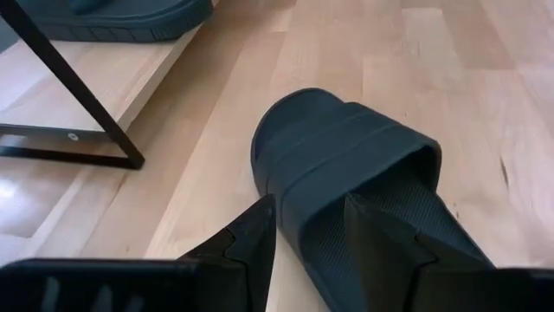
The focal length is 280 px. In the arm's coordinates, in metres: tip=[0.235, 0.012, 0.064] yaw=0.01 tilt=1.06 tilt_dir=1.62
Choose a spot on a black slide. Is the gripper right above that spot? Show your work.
Black slide: pixel (112, 21)
Where the gripper would land: (306, 260)
Offset right in the image ≈ -0.171 m
Offset up in the image ≈ 0.218 m
Image right, in the arm's axes = (cos(yaw), sin(yaw)) = (cos(0.01), sin(0.01)) = (1.000, 0.010)
Image up, in the arm's axes = (-sin(yaw), cos(yaw)) = (-0.010, 1.000)
Move = offset right × image right + offset up × image up = -0.171 × (1.000, 0.010) + 0.218 × (-0.010, 1.000) = (-0.173, 0.216) m
Target = tip + move = (0.235, 0.012) + (-0.173, 0.216) = (0.062, 0.228) m
Length of the move = √((-0.173)² + 0.216²) = 0.277 m
Lined up (within 0.02 m)? 0.277 ≥ 0.02, so no
